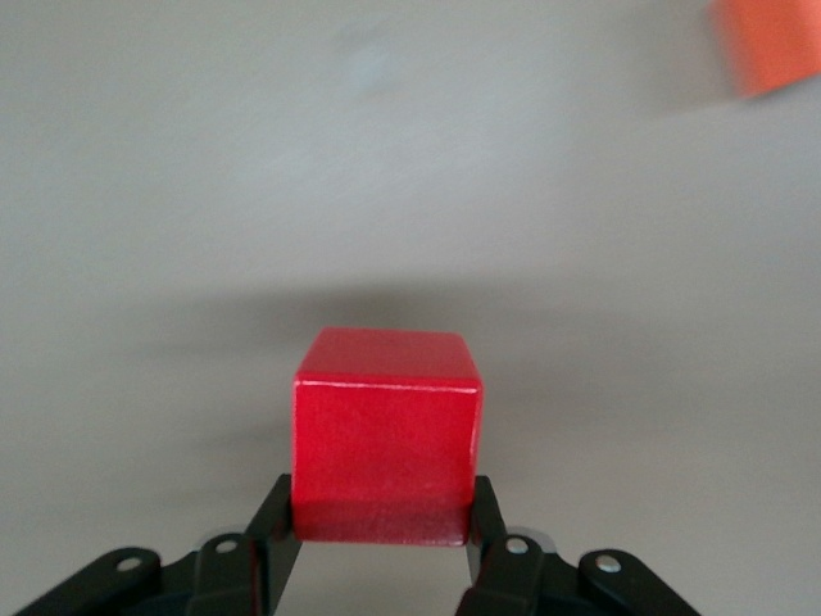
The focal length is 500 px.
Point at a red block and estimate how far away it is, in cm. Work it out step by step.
Position in the image: (386, 398)
Endpoints: (293, 433), (478, 439)
Size in pixels = √((478 − 293)² + (439 − 433)²) = 185 px
Real size ≈ 4.9 cm
Depth = focal length × real size / size in pixels = 500 × 4.9 / 185 = 13.2 cm
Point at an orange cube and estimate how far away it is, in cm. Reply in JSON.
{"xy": [771, 35], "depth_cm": 22.2}
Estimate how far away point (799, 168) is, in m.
0.245
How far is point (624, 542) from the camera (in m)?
0.274
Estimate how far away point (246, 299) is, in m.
0.237
